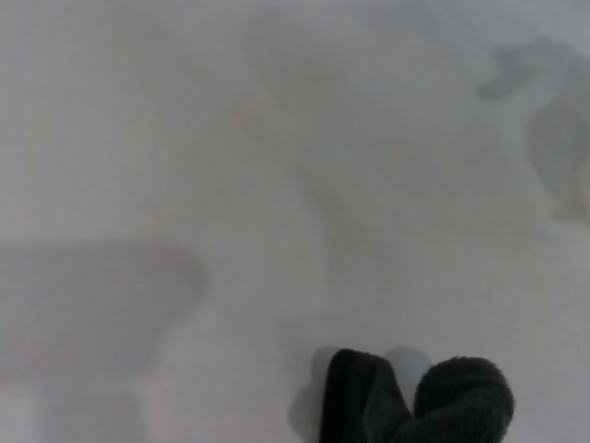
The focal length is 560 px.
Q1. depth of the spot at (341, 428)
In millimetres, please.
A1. 201 mm

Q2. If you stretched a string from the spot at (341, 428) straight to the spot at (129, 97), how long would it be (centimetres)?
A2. 16.0 cm

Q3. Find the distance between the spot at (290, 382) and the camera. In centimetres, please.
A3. 22.1 cm

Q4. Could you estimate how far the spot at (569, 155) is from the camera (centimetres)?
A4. 30.3 cm

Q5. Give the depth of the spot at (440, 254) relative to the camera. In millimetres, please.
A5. 260 mm

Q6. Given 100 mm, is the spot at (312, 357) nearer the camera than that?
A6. no

